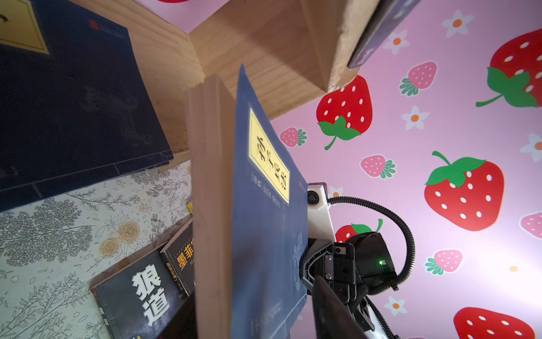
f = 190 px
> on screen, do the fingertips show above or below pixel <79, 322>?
Above.
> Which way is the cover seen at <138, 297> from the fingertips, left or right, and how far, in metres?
Left 0.221 m.
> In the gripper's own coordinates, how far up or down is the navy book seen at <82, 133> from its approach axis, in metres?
Up 0.050 m.
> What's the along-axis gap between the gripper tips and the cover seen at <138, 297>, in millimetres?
145 mm.
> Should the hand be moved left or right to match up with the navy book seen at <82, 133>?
Left.
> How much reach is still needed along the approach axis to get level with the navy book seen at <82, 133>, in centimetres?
8.2 cm.
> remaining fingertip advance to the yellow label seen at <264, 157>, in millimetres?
32 mm.
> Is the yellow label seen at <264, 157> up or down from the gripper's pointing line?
Up.
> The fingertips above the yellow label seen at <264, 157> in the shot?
No.
